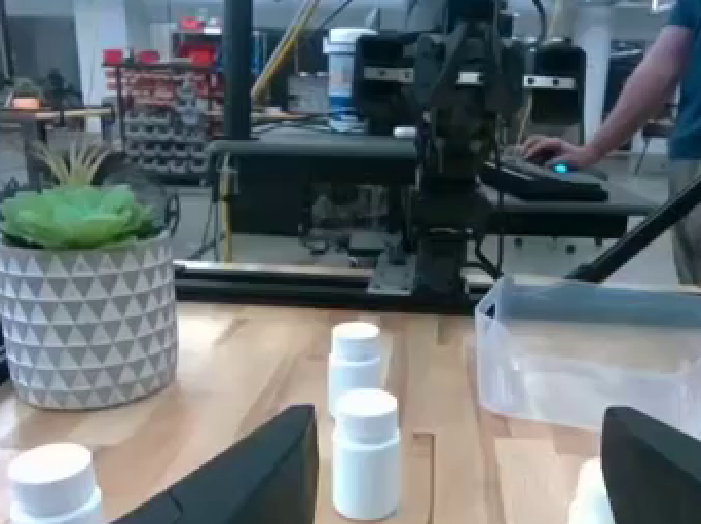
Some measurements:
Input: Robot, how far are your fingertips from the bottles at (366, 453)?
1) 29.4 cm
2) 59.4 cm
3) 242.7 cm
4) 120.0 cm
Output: 1
